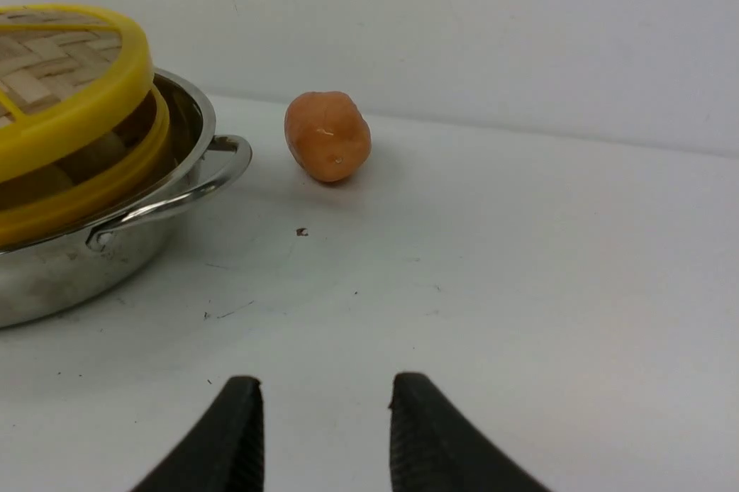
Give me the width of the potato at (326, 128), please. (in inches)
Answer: 2.0
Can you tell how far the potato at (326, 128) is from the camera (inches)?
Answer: 16.1
